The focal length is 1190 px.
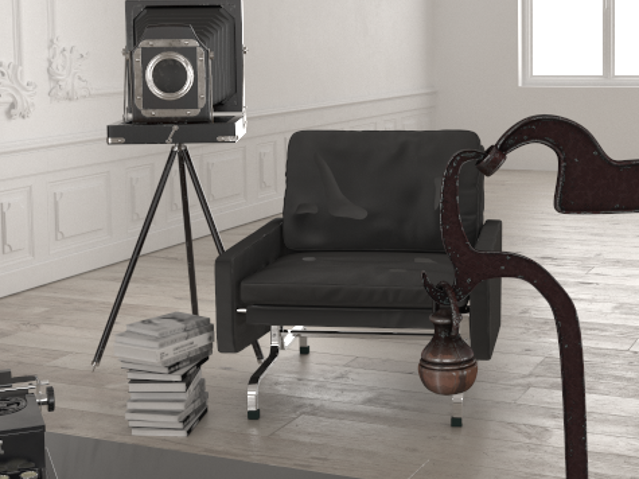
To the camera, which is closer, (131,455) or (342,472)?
(131,455)

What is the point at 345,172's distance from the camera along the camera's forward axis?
16.0 feet

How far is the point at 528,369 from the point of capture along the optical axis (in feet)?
15.9

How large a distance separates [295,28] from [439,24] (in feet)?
9.98

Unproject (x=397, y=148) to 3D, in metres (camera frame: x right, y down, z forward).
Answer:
(0.32, -0.37, 4.84)

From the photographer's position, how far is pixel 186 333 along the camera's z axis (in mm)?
4197

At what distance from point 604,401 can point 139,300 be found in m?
2.73

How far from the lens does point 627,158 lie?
1123cm

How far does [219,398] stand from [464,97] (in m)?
7.78

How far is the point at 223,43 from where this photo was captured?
16.5 feet

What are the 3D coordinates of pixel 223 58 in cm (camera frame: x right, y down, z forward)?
(-41, -77, 504)

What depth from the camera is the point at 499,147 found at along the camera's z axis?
72cm

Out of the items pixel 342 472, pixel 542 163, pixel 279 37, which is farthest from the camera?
pixel 542 163

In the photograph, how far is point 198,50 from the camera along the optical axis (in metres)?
4.69

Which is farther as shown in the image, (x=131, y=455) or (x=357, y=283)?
(x=357, y=283)

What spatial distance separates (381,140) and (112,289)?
2.27 m

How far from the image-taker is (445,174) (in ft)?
2.38

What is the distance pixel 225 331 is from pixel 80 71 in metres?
3.06

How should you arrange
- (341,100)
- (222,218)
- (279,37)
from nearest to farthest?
(222,218) → (279,37) → (341,100)

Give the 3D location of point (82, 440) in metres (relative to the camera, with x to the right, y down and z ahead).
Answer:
(-0.28, 0.24, 1.45)

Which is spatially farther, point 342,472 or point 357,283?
point 357,283

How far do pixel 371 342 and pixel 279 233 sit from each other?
77cm

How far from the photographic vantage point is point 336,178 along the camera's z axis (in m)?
4.86
